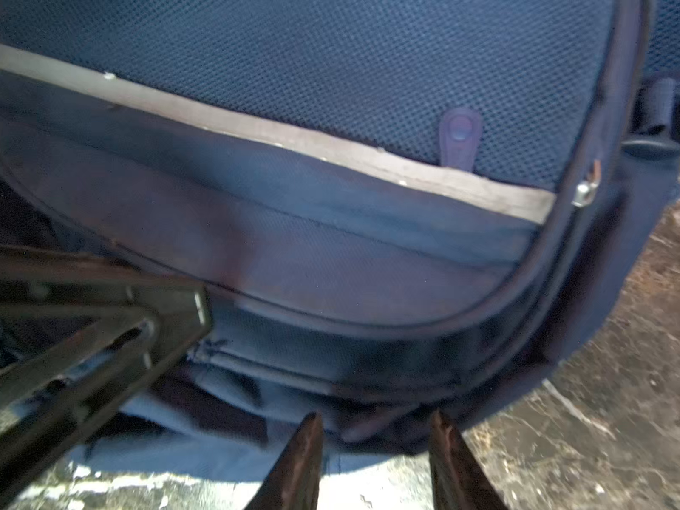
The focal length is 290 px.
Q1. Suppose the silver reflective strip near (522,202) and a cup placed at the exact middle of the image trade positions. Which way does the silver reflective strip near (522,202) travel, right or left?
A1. left

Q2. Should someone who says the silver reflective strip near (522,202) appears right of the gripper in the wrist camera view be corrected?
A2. no

